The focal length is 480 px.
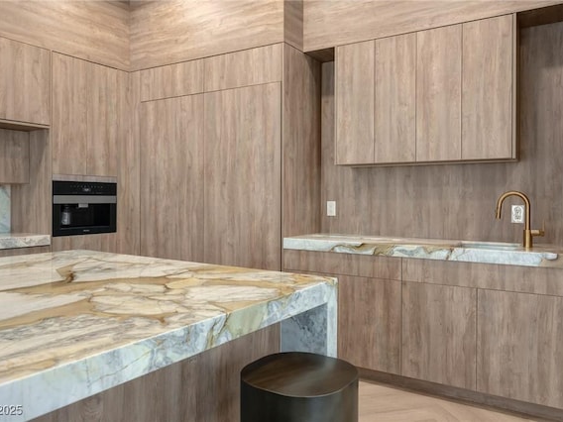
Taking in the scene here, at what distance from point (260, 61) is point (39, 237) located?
213 cm

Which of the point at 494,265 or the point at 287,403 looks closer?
the point at 287,403

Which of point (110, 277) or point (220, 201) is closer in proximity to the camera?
point (110, 277)

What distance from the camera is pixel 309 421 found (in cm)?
128

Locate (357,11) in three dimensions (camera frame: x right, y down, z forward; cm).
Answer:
(55, -144, 344)

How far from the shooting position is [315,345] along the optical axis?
170 cm

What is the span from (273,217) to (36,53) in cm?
221

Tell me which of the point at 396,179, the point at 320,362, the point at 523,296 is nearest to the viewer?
the point at 320,362

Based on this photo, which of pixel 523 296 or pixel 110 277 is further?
pixel 523 296

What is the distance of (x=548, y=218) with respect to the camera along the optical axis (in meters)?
3.08

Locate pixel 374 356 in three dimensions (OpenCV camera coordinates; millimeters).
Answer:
(619, 969, 3171)

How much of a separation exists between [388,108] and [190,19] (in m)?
1.88

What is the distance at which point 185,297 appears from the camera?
1.34 m

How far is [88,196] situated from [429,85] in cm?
286

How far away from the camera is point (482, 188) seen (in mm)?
3295

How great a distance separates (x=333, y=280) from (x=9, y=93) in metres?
3.04

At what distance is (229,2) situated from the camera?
149 inches

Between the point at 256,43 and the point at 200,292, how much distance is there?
272 cm

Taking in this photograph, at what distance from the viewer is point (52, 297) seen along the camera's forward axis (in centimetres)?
132

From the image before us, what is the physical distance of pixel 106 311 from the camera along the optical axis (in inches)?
46.3

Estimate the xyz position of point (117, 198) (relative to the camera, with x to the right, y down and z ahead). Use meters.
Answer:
(-1.49, -0.11, 4.32)

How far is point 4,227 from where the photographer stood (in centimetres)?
395

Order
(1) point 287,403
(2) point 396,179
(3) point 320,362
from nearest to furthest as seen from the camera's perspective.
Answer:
(1) point 287,403 < (3) point 320,362 < (2) point 396,179
